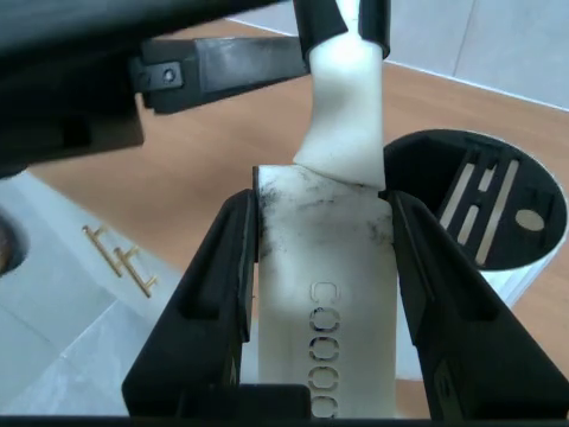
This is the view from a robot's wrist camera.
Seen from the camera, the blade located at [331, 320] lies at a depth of 119 mm.
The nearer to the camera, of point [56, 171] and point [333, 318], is point [333, 318].
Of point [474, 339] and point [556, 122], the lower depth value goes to point [474, 339].
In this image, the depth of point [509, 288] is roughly 249 mm.
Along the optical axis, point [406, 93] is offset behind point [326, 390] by 607 mm.
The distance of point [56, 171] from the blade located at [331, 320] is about 685 mm.
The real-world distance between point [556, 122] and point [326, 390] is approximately 708 mm.
